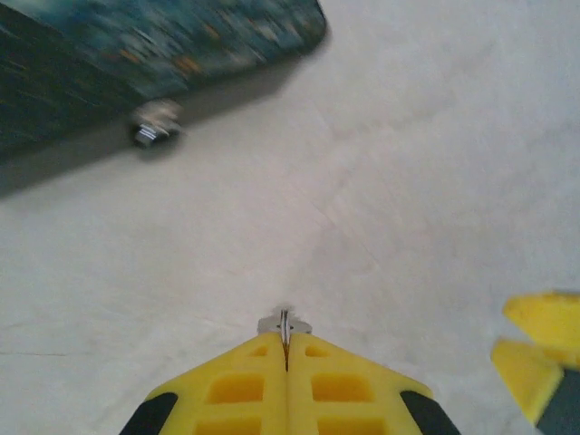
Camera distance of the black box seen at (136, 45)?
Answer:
18.6 centimeters
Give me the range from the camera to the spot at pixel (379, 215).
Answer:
33.4 centimeters
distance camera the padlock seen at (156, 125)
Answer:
21.2 centimeters
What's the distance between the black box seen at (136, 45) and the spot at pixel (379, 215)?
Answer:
24.0 centimeters
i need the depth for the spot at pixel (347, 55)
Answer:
33.1 centimeters
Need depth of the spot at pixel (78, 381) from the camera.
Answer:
24.2 centimeters
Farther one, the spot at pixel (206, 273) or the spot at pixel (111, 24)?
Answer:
the spot at pixel (206, 273)
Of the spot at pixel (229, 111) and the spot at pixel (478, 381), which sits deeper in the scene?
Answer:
the spot at pixel (478, 381)
